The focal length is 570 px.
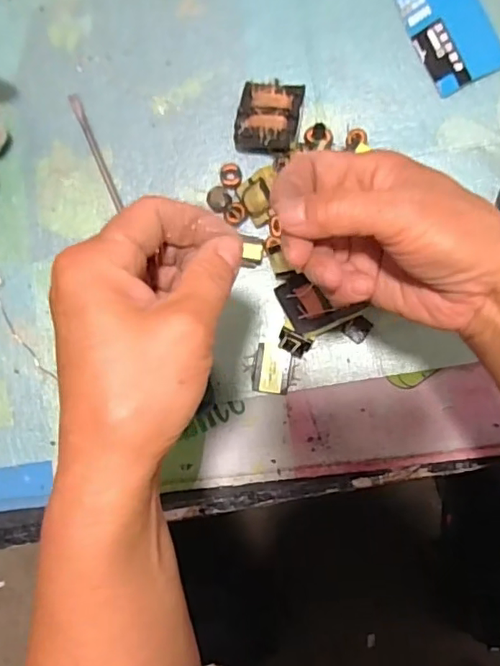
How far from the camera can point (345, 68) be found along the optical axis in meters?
0.480

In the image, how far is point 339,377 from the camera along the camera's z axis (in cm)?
46.2

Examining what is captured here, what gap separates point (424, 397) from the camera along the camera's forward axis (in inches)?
17.76

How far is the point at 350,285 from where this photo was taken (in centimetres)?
27.8

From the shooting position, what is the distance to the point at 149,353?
8.46 inches

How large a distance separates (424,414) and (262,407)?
0.133 m

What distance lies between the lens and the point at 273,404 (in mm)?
470

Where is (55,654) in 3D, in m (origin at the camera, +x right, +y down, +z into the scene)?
(-0.080, 0.133, 0.228)

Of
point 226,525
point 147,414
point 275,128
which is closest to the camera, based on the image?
point 147,414

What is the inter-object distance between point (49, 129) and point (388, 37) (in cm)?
29.6

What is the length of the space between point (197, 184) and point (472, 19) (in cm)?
25.6

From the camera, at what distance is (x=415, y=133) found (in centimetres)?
47.0

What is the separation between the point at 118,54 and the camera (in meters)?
0.507

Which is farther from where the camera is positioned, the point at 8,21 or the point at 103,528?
the point at 8,21

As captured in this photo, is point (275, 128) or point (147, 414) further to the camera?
point (275, 128)

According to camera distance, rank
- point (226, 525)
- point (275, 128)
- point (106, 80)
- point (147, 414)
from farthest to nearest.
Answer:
point (226, 525) > point (106, 80) > point (275, 128) > point (147, 414)

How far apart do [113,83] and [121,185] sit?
89 mm

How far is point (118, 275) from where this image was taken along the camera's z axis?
0.731 ft

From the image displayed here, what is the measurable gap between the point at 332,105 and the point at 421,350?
215 millimetres

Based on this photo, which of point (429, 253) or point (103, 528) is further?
point (429, 253)

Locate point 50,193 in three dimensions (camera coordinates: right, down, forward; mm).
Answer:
(-173, -121, 509)

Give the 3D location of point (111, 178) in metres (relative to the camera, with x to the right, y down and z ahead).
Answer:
(-0.118, -0.131, 0.496)

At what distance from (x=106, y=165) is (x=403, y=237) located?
1.069 feet
